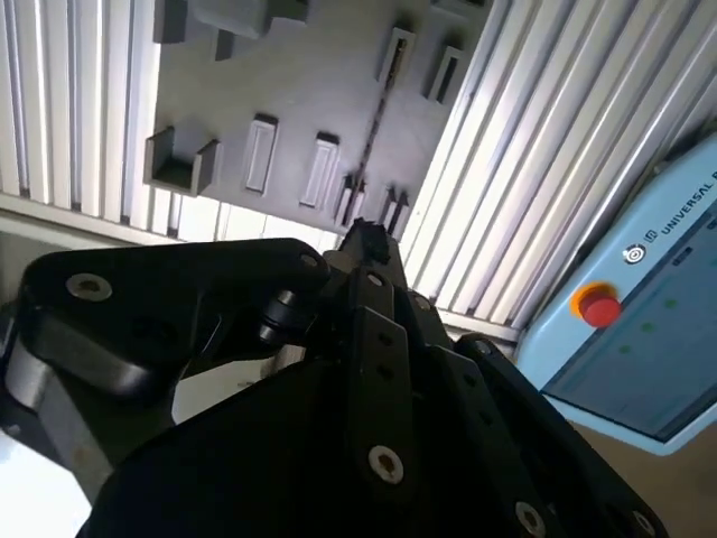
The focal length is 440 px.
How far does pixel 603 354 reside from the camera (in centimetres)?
40.2

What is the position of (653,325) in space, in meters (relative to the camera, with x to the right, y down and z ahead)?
(0.261, 0.051, 0.386)

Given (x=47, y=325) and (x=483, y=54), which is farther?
(x=483, y=54)

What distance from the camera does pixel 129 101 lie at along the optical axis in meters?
0.33

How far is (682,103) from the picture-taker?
0.32 meters

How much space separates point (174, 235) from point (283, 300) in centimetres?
31.6

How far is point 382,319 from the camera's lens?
0.10m

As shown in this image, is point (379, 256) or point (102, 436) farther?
point (379, 256)

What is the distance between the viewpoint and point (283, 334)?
106 millimetres

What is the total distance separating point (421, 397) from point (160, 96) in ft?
1.03

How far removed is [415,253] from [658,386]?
27.0cm

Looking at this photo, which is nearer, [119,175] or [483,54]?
[483,54]

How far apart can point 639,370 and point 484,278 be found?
17.2 cm

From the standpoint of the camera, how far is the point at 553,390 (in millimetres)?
422

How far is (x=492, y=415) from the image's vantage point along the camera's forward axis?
0.08 meters

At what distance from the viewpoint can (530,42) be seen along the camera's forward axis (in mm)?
306

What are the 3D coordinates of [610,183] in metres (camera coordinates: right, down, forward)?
(0.204, -0.068, 0.354)

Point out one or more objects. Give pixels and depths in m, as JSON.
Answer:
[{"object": "grey fixture tray", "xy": [281, 79], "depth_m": 0.311}, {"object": "red button", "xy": [599, 306], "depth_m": 0.352}]
